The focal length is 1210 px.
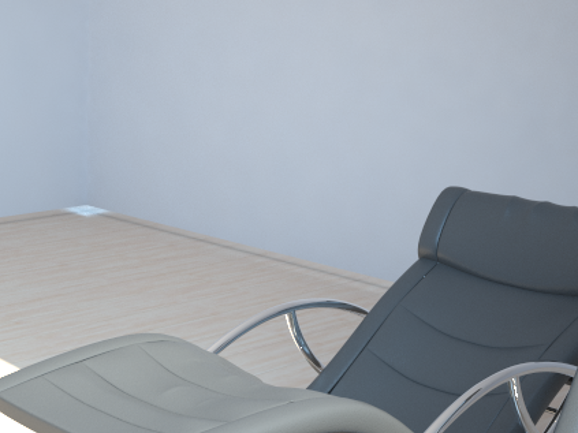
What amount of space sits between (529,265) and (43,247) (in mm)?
3975

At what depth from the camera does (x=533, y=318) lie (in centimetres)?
368

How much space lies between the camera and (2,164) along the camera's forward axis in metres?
7.69

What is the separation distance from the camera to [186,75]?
743 cm

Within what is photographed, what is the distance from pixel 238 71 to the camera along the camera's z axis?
23.4 ft

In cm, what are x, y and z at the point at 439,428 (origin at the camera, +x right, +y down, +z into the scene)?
(35, 50, 295)

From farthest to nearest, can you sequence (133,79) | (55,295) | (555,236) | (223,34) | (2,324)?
(133,79) → (223,34) → (55,295) → (2,324) → (555,236)

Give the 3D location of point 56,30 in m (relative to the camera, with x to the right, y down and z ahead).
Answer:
(-1.53, -1.22, 7.83)

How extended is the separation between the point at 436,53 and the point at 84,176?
3.00 m

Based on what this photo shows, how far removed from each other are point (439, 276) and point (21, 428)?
63.1 inches

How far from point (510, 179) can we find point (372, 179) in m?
0.84

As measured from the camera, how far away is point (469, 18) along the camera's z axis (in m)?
6.02

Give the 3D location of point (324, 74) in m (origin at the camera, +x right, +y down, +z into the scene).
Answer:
(0.19, -0.78, 6.69)

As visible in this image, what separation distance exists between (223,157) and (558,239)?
3737mm

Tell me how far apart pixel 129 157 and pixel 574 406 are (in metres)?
5.41

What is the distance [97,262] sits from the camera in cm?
683

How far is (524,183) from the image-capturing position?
5.94 metres

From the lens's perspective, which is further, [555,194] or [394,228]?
[394,228]

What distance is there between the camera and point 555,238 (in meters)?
3.80

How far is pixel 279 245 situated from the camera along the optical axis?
23.2ft

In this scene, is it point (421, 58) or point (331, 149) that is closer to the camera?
point (421, 58)

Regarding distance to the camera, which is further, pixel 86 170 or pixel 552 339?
pixel 86 170

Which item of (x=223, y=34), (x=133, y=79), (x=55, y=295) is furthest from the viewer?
(x=133, y=79)
